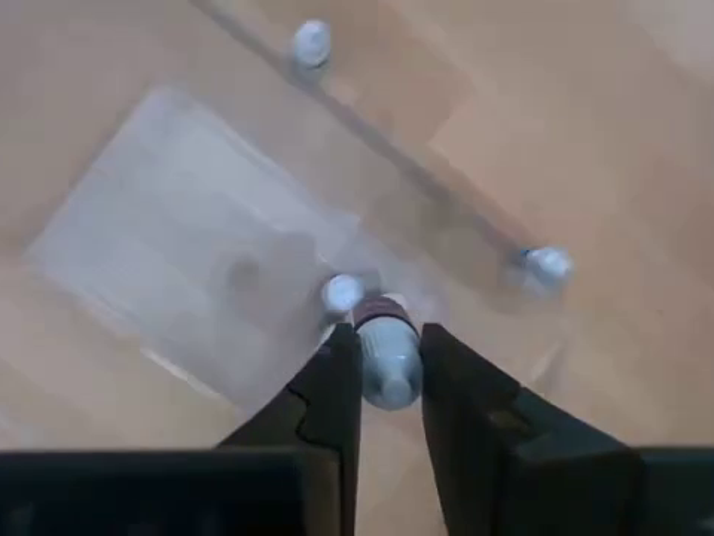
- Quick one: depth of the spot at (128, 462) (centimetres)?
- 3.5 centimetres
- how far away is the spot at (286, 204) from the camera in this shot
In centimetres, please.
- 26.9 centimetres
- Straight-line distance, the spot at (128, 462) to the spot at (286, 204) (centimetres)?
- 24.1 centimetres
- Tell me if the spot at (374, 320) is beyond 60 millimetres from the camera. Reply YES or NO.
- YES
